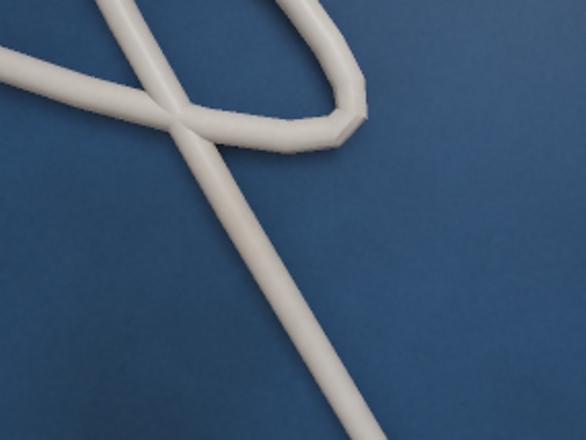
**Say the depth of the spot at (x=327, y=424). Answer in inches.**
Around 5.5 in.

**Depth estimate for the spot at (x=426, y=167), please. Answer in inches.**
Around 4.9 in.

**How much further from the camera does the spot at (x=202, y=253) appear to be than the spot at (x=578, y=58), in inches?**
Around 0.8 in.

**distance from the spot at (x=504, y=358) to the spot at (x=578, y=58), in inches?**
Around 2.5 in.

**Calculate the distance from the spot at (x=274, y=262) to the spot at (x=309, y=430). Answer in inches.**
Around 1.6 in.

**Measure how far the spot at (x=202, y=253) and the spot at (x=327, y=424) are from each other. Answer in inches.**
Around 1.8 in.

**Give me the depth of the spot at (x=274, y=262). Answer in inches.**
Around 5.1 in.

